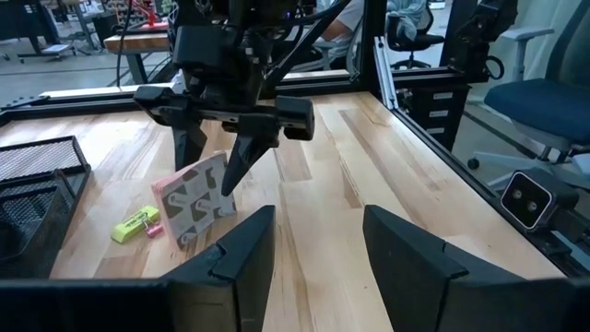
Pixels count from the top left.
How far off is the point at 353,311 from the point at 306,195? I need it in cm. That's roughly 15.1 cm.
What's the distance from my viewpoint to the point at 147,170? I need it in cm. 41.4 cm.
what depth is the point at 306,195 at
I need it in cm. Roughly 35.6 cm from the viewpoint.
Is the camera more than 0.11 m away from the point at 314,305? yes
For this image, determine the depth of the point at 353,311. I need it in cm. The camera is 23.2 cm from the point at 353,311.
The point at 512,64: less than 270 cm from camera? yes
